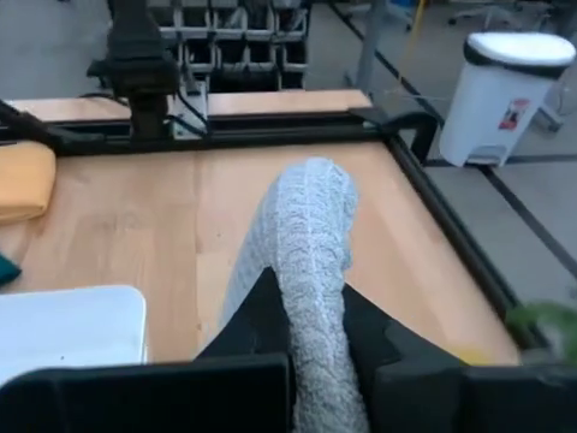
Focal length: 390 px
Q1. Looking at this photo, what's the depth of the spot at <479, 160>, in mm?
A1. Somewhere near 2095 millimetres.

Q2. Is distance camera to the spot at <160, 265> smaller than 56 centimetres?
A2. Yes

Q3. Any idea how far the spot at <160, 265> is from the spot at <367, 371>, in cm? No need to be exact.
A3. Roughly 39 centimetres in a straight line.

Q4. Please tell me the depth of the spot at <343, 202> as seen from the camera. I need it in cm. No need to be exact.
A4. It's about 12 centimetres away.

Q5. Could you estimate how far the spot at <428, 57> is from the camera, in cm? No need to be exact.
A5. Depth: 318 centimetres.

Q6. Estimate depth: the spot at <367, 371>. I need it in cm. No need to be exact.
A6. Approximately 6 centimetres.

